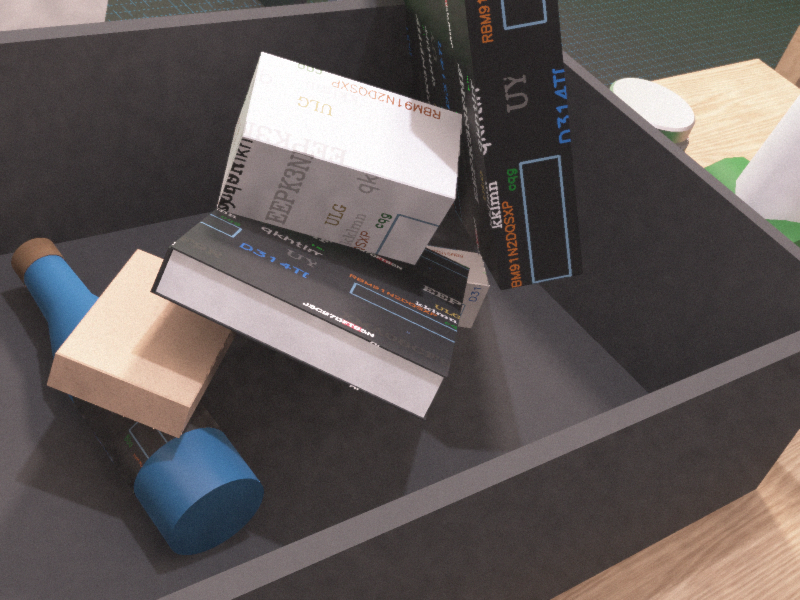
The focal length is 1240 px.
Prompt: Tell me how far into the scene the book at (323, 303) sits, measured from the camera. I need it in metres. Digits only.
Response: 0.668

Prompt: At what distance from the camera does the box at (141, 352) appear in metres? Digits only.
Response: 0.679

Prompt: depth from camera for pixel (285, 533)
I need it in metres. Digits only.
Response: 0.731

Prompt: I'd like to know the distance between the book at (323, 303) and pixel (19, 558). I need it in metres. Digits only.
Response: 0.212

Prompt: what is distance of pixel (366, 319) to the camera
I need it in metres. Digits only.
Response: 0.675

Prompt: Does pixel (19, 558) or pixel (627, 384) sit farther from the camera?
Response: pixel (627, 384)

